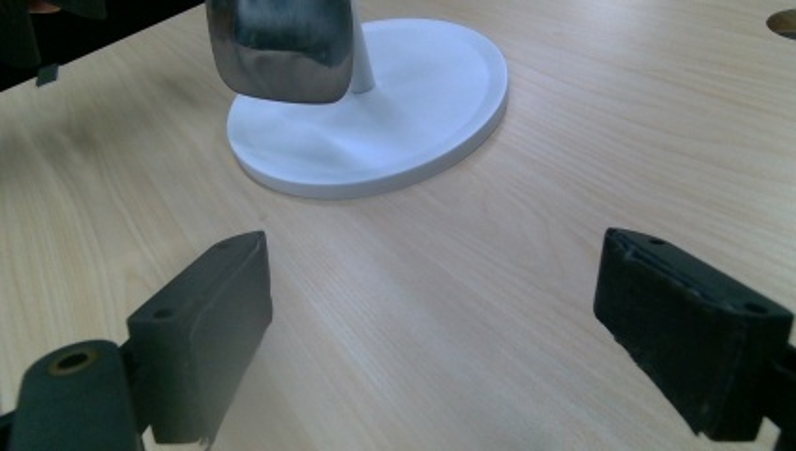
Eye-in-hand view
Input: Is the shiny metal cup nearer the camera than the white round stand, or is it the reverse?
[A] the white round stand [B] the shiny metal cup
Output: [B]
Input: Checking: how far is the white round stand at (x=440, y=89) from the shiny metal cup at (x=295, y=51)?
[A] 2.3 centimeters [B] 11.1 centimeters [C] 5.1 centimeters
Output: [B]
